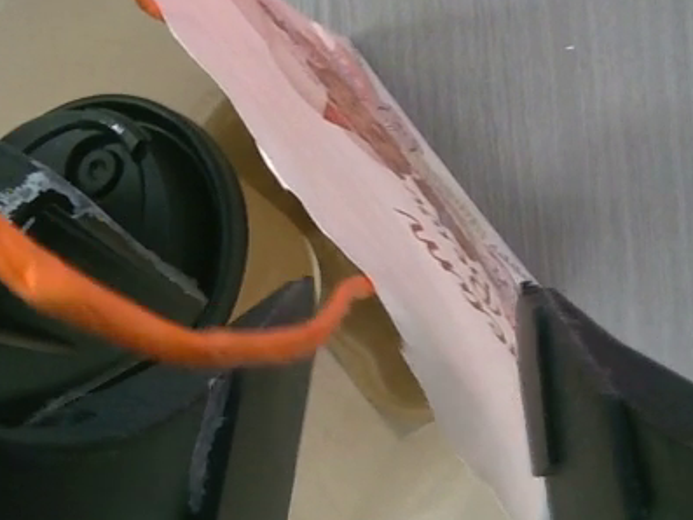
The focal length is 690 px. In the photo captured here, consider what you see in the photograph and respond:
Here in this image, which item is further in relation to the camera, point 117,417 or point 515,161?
point 515,161

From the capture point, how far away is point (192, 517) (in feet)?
0.25

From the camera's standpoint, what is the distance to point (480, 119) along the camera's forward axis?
39.0 cm

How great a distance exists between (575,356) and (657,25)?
32.1 cm

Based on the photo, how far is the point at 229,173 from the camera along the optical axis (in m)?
0.18

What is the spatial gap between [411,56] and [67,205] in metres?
0.32

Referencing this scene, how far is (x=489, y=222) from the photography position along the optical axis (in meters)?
0.40

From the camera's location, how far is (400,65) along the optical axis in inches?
15.79

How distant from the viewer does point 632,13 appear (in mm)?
354

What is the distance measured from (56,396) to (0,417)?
1.1 centimetres

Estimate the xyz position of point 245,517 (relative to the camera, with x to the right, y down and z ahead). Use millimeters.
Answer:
(-13, 34, 95)

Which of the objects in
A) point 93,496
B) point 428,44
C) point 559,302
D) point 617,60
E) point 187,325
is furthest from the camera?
point 428,44

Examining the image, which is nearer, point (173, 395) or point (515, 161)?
point (173, 395)

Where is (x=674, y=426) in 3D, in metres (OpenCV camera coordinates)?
(0.035, 0.018, 0.070)

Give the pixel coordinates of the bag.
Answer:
(377, 161)

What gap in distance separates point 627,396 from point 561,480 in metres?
0.03

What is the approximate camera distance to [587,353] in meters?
0.10

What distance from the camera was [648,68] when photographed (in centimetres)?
35.5
